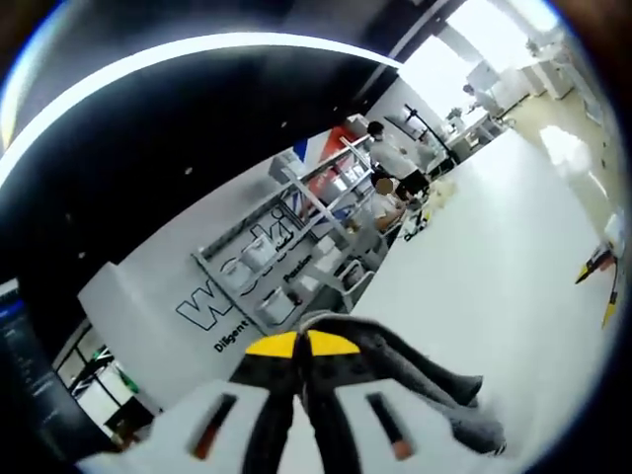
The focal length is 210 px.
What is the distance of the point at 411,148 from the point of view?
4.492m

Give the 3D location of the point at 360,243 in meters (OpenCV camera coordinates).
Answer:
(0.695, 0.113, 2.769)

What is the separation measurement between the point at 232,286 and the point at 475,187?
7.311 ft

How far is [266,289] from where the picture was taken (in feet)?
8.689

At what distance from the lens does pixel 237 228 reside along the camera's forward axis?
245.3 centimetres

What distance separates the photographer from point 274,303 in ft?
6.728

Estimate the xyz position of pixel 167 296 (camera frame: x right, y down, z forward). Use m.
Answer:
(-1.768, 0.764, 2.044)

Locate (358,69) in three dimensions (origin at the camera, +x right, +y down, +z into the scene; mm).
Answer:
(1034, -3486, 3240)

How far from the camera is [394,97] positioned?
14.974 ft

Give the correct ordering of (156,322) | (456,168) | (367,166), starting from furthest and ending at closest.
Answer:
(367,166) > (156,322) > (456,168)

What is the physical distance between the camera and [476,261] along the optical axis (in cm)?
57.4

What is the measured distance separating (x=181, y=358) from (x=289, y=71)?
3.973 meters

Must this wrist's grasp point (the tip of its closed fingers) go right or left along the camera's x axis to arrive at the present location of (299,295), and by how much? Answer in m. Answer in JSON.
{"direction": "left", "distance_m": 0.116}

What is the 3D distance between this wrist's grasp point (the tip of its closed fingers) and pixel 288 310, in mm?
2128

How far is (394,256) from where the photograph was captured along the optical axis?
1.220 meters

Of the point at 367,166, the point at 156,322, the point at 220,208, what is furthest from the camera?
the point at 367,166

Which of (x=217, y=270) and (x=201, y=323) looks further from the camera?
(x=217, y=270)

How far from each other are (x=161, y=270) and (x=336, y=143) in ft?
14.271

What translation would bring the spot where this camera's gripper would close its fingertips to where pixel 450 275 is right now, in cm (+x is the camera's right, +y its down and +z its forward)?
(54.6, 10.3, 53.0)

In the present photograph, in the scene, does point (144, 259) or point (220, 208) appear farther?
point (220, 208)

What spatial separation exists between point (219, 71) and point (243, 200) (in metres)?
1.915

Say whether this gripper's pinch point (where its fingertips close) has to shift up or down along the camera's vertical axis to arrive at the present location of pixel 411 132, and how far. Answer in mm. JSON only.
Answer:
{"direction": "up", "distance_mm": 1004}

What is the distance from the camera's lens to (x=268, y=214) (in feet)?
10.107

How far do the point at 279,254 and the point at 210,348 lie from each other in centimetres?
149.1

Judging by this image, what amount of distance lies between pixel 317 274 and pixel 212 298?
139.2cm

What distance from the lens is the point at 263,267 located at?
203.8 cm

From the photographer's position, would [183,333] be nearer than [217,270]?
Yes
